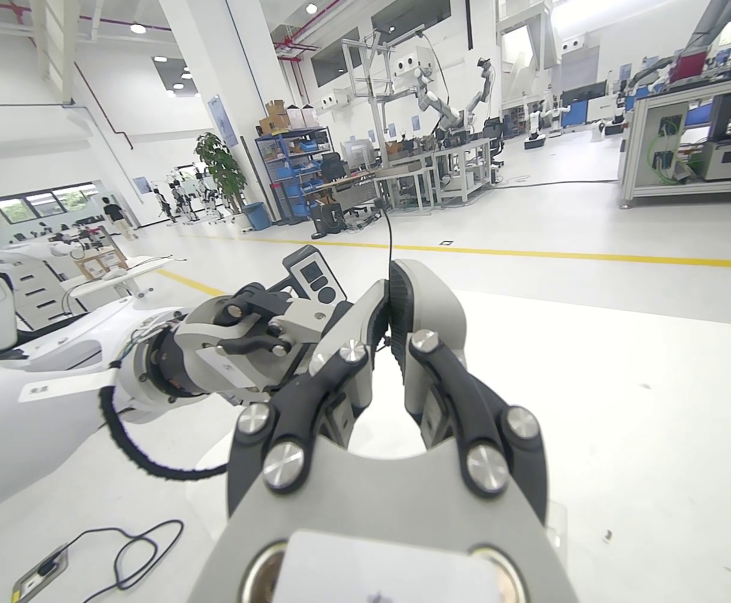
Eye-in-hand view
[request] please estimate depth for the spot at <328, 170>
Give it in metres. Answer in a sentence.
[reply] I'd say 4.34 m.
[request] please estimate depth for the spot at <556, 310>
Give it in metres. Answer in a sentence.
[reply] I'd say 0.50 m.
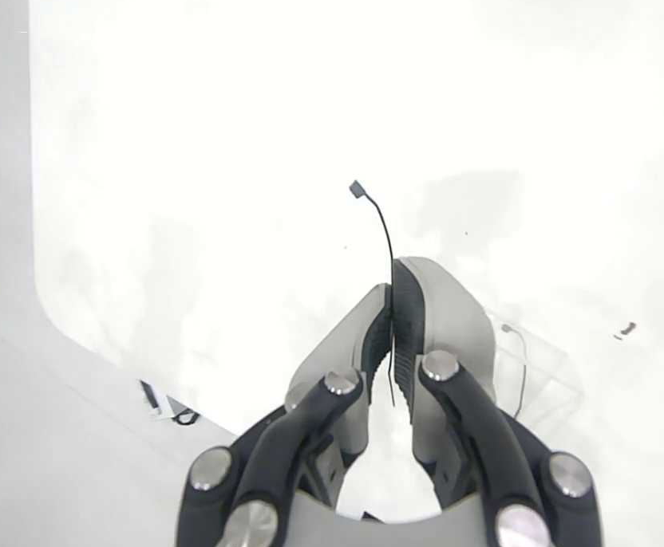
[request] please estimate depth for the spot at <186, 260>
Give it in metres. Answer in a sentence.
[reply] I'd say 0.31 m.
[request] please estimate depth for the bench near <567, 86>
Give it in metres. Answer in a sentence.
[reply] I'd say 0.16 m.
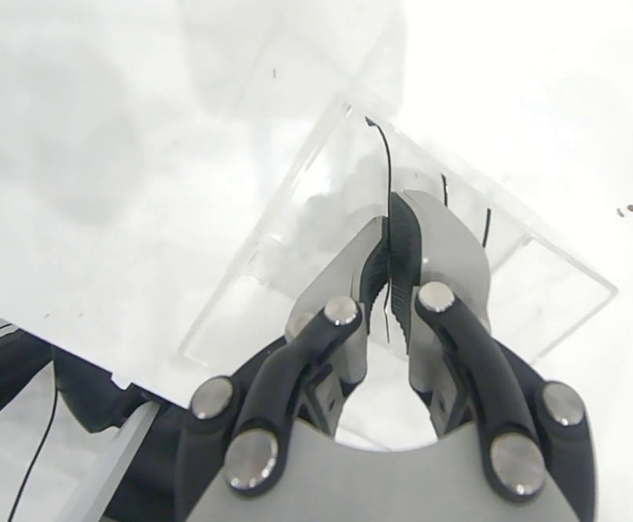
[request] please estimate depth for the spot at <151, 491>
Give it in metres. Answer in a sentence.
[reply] I'd say 0.66 m.
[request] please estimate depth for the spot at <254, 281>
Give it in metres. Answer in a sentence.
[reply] I'd say 0.15 m.
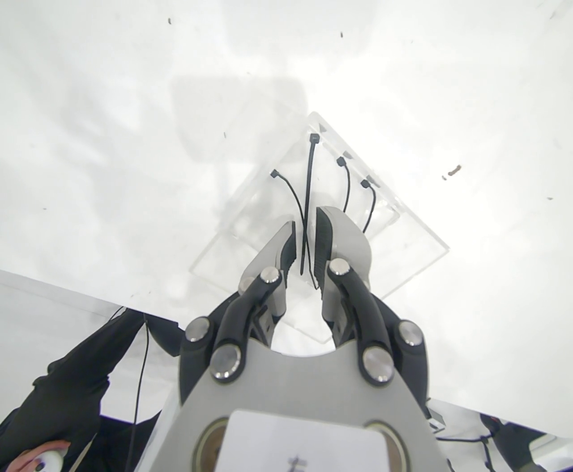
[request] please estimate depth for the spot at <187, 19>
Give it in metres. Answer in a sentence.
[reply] I'd say 0.09 m.
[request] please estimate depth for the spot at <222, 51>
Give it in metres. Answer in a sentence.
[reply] I'd say 0.10 m.
